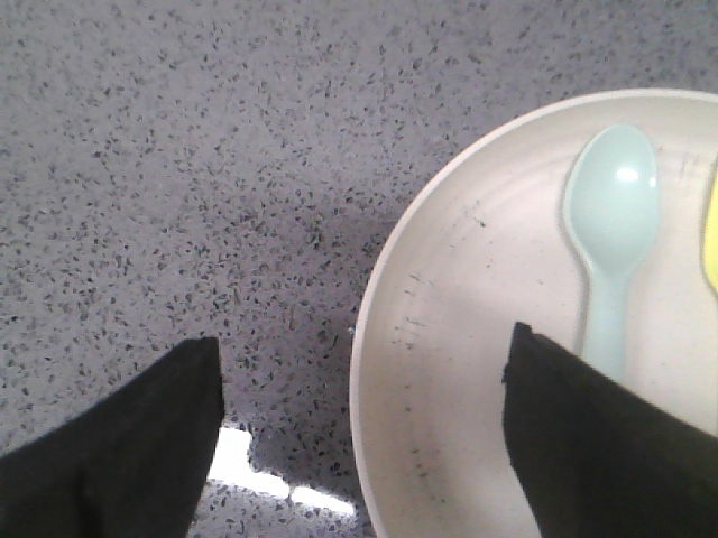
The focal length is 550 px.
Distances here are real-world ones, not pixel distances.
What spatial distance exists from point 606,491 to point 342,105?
17.4cm

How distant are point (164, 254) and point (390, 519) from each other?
0.12 m

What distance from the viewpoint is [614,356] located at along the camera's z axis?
18.9 centimetres

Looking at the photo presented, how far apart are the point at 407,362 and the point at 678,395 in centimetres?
9.1

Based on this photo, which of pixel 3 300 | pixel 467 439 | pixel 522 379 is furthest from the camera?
pixel 3 300

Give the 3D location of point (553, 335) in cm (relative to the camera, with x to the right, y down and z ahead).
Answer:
(6.8, 3.2, 19.5)

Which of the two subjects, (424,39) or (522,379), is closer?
(522,379)

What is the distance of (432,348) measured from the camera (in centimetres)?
19.5

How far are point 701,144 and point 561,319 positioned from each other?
8.1 centimetres

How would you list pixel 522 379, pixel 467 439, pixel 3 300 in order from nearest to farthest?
pixel 522 379, pixel 467 439, pixel 3 300

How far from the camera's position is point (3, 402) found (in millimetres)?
199

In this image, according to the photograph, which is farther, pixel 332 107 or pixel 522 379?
pixel 332 107

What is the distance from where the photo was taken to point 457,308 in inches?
7.82

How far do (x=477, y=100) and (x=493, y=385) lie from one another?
11.0cm

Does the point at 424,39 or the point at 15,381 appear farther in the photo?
the point at 424,39

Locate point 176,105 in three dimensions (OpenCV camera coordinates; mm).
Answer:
(-74, -56, 225)

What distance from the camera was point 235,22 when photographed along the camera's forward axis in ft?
0.77

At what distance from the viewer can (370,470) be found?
171 millimetres

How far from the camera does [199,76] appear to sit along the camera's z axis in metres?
0.23

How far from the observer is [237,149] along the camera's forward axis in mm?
219

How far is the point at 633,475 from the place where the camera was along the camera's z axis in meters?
0.07

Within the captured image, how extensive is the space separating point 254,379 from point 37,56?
165mm

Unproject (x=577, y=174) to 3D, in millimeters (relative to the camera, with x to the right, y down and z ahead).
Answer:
(79, -25, 200)
